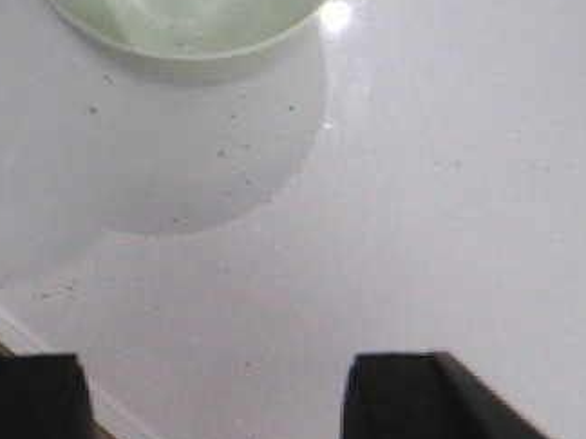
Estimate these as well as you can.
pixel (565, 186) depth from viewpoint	14.6in
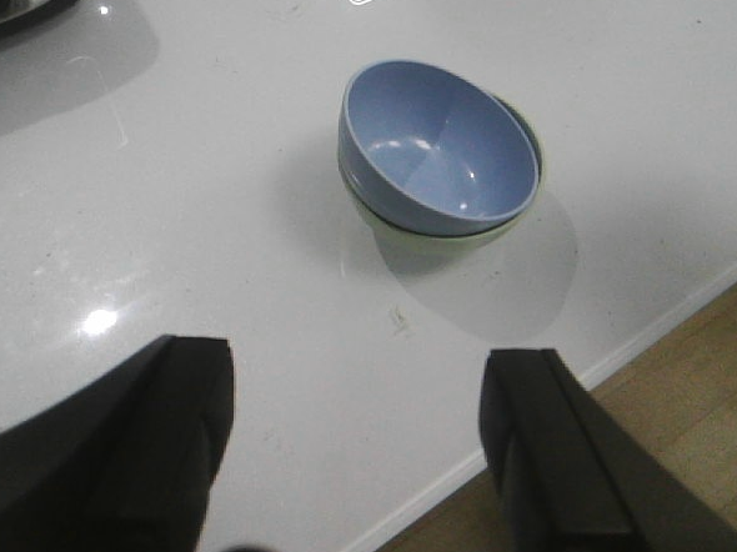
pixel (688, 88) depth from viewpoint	19.8in
